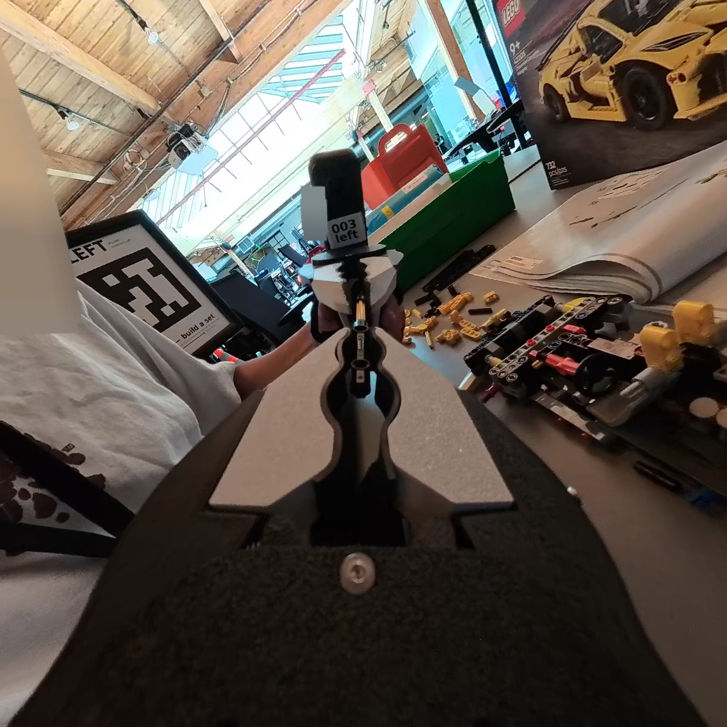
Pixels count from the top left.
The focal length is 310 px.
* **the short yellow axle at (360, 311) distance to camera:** 171 millimetres.
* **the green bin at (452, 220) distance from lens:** 531 millimetres.
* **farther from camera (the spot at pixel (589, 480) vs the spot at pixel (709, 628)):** The spot at pixel (589, 480).
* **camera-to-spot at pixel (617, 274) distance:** 222 millimetres.
